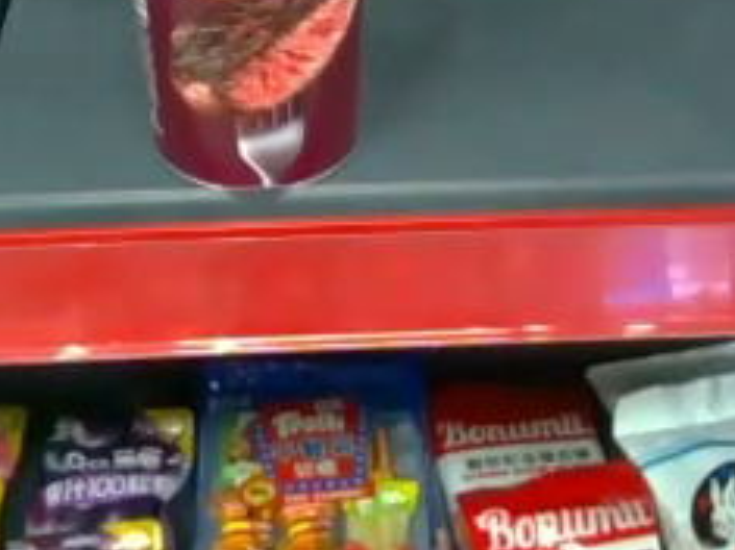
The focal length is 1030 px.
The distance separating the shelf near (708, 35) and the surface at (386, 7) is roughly 4.7 inches.
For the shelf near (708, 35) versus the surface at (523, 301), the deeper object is the shelf near (708, 35).
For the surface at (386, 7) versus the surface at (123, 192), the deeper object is the surface at (386, 7).
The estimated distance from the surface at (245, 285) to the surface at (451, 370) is 20.0 inches.
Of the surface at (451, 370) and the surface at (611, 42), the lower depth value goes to the surface at (611, 42).
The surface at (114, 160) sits 12.3 inches from the camera.
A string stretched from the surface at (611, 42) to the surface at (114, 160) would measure 7.3 inches.
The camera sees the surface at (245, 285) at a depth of 11.9 inches.
